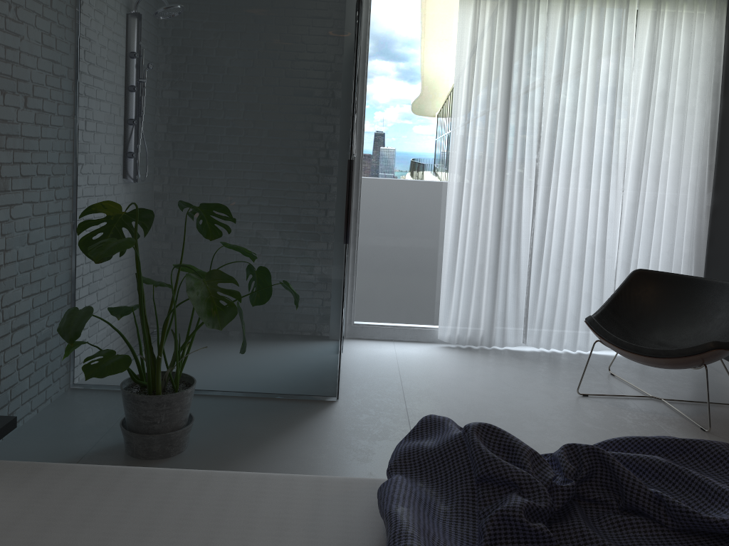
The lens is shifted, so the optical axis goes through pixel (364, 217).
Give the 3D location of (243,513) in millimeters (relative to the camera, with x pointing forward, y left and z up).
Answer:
(1434, 277, -678)

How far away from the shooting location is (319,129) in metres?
3.19

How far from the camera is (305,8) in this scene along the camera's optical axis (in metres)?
3.14

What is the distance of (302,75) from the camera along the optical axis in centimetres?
317

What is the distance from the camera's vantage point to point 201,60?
3.16 metres

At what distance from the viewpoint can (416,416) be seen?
316 cm

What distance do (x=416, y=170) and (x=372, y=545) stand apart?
332 centimetres

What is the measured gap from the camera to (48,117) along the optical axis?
2907 millimetres

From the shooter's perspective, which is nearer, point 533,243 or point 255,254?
point 255,254

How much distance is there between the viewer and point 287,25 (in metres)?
3.15

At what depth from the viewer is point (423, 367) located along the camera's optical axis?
3.94 metres

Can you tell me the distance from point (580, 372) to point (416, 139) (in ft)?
6.23

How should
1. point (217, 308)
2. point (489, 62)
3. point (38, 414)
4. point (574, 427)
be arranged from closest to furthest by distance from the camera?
point (217, 308)
point (38, 414)
point (574, 427)
point (489, 62)

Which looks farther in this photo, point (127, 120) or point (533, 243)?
point (533, 243)

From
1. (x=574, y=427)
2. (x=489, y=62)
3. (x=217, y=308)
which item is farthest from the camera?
(x=489, y=62)

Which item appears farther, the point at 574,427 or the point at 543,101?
the point at 543,101

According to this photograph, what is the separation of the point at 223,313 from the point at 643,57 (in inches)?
138

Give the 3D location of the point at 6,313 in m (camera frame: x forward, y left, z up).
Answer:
(2.64, 1.50, -0.41)

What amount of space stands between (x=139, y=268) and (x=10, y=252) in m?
0.64

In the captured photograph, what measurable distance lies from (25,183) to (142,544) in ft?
6.40

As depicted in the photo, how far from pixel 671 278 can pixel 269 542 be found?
10.8ft

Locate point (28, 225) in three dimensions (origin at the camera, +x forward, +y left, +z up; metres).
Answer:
(2.78, 1.49, -0.04)

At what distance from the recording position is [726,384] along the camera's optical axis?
394 centimetres
